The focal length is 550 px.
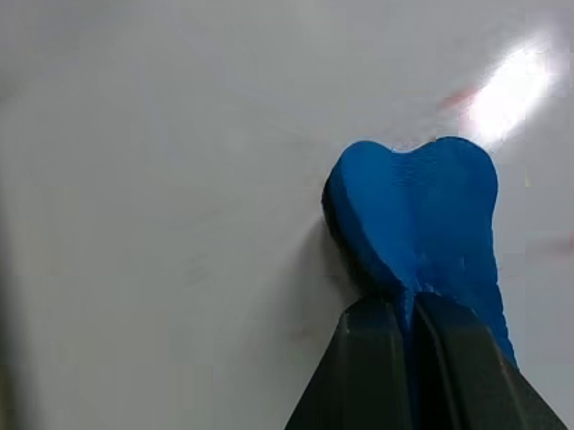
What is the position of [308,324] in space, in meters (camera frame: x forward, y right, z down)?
(0.114, 0.005, 0.023)

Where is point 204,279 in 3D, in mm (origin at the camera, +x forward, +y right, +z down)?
(119, -17, 14)

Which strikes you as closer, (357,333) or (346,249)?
(357,333)

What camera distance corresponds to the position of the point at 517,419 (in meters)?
0.06

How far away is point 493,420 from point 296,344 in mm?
56

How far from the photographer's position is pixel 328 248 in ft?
0.40

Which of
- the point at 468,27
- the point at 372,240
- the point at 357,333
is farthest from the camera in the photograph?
the point at 468,27

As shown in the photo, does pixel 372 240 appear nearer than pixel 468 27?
Yes

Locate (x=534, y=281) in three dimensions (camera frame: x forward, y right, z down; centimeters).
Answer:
(11.4, 5.4, 1.4)

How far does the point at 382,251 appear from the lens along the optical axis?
10.1 centimetres

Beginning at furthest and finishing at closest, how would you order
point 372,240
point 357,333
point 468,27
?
point 468,27 > point 372,240 > point 357,333

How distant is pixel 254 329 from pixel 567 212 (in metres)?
0.07

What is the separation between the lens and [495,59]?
13.7cm

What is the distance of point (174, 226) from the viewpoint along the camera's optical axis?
0.411ft

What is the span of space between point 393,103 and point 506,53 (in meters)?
0.03

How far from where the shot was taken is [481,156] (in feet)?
0.37

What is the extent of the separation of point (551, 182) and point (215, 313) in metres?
0.08

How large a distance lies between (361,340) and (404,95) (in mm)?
80

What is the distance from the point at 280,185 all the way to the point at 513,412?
0.253ft

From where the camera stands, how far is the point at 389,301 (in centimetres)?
9.6

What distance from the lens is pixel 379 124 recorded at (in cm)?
13.2

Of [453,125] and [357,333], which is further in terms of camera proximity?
[453,125]

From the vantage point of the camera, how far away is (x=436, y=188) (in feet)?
0.36
